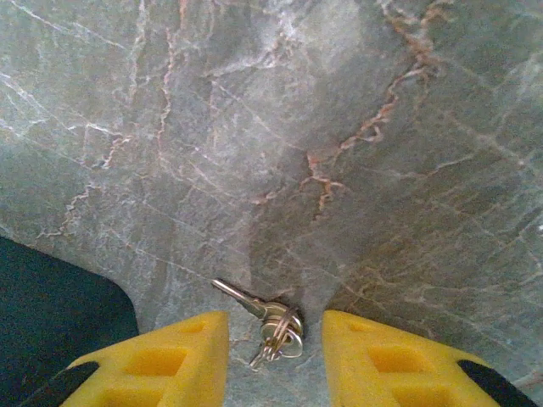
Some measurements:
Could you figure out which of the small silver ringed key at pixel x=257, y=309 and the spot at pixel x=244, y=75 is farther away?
the small silver ringed key at pixel x=257, y=309
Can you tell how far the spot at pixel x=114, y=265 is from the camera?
approx. 4.6 inches
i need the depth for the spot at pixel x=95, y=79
approx. 3.4 inches
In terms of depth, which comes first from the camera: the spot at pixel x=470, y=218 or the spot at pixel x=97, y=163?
the spot at pixel x=470, y=218
